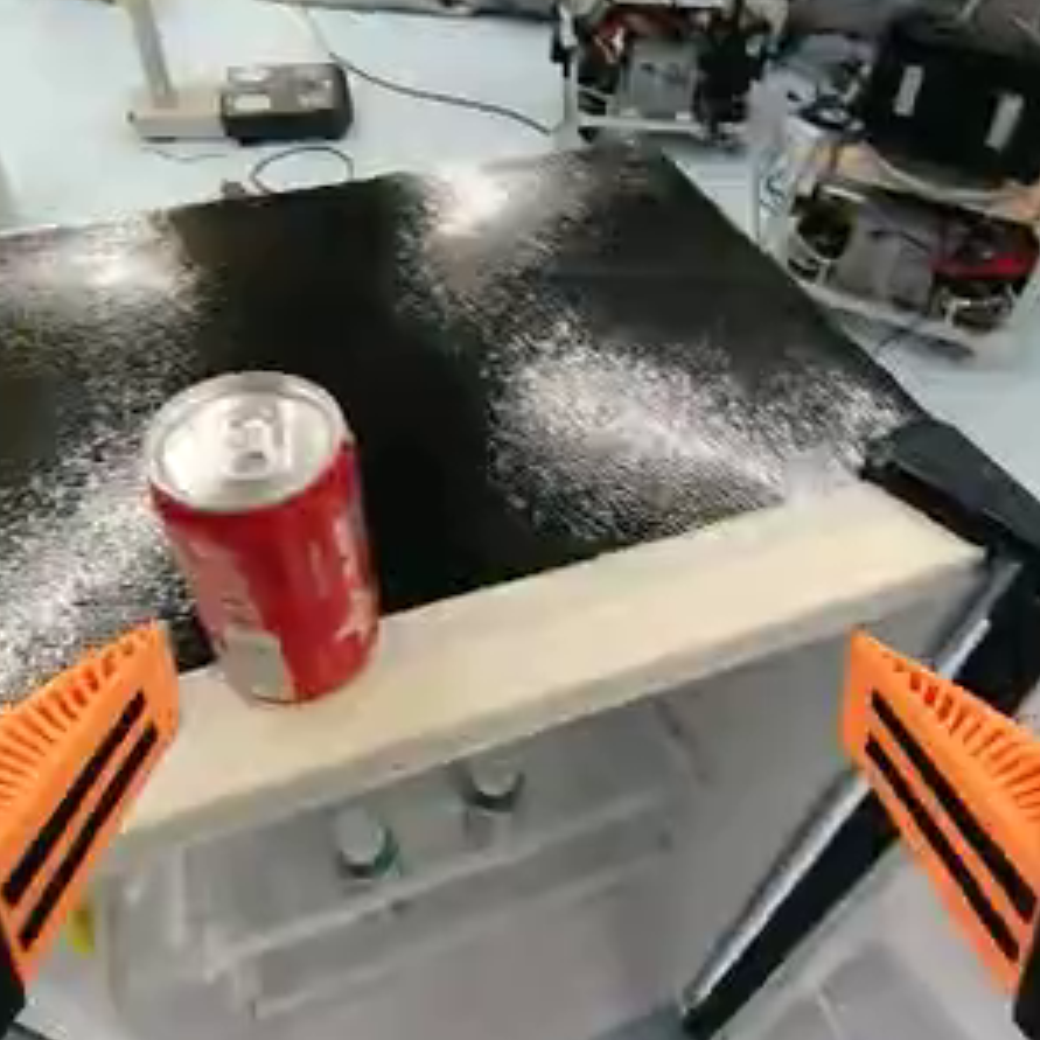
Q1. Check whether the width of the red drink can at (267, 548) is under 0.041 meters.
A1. No.

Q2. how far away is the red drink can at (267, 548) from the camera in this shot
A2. The depth of the red drink can at (267, 548) is 231 millimeters.

